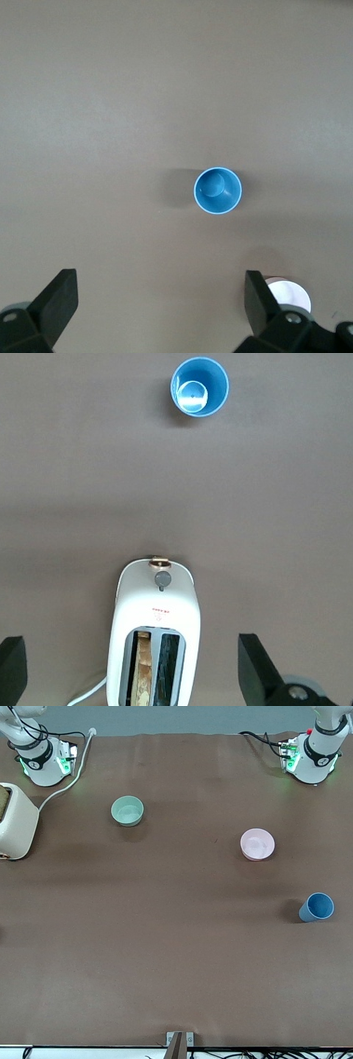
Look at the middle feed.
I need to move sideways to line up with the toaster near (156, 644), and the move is 15 mm right.
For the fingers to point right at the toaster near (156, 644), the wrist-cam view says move down.
